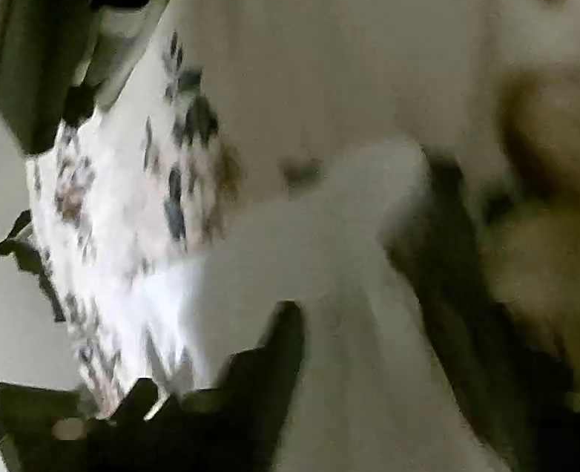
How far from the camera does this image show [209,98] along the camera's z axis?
0.885 ft

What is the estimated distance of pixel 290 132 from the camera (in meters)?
0.217

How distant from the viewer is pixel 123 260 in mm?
477

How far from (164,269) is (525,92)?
0.322 metres

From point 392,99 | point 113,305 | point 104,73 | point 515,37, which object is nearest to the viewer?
point 515,37

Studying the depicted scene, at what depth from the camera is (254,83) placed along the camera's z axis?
233mm

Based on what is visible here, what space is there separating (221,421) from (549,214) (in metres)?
0.111

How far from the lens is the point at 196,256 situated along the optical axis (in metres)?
0.323

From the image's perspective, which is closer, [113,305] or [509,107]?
[509,107]

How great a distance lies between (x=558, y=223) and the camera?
123mm

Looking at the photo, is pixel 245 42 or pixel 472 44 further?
pixel 245 42

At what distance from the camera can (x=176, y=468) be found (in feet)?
0.234

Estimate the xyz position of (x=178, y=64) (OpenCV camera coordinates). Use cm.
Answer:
(-8.1, -11.5, 29.6)

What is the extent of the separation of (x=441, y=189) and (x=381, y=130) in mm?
35

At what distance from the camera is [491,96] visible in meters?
0.128

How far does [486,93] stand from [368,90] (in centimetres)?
5.4

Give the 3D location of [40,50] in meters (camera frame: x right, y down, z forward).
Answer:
(-0.181, -0.120, 0.265)

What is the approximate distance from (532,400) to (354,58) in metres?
0.148

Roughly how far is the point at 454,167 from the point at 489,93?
1.16 inches

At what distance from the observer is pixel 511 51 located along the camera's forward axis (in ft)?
0.386

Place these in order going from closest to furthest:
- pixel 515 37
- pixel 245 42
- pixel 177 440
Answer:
pixel 177 440, pixel 515 37, pixel 245 42

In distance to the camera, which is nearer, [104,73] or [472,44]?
[472,44]

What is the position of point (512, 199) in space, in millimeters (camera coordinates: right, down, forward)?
(71, -11, 134)
